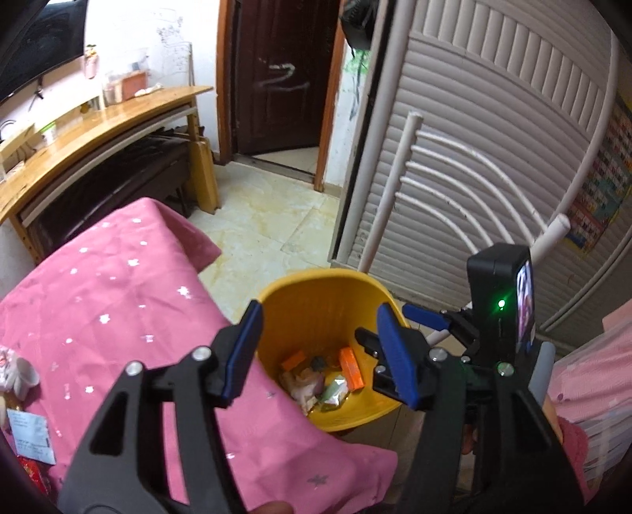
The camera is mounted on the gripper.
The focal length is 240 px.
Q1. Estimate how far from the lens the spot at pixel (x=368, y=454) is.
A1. approx. 13.7 centimeters

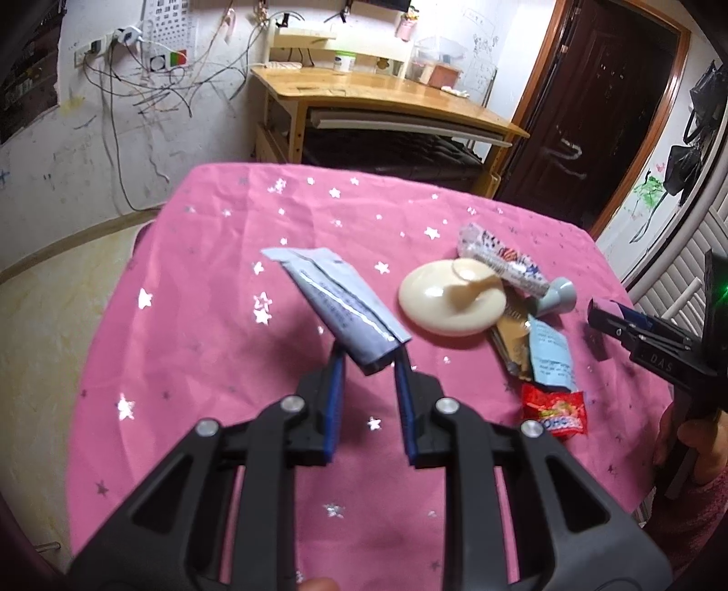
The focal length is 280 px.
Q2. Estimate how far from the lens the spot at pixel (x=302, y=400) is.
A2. approx. 7.9 centimeters

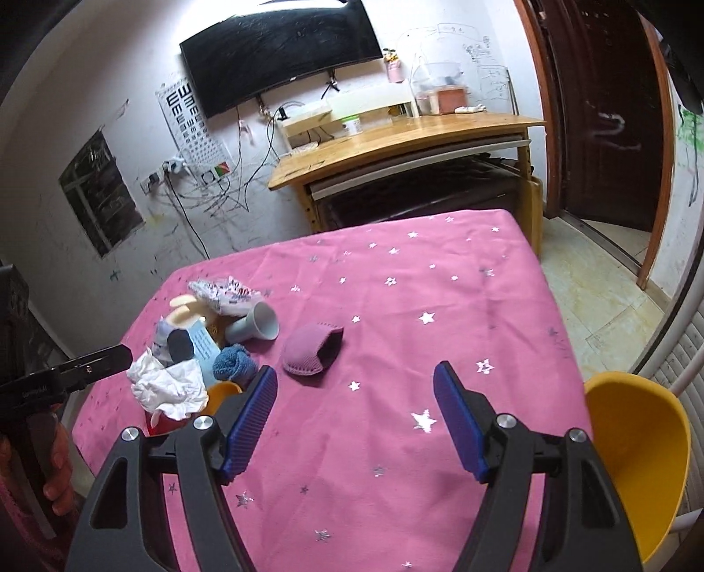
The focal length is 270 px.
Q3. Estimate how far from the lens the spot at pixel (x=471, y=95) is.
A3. approx. 118.2 centimeters

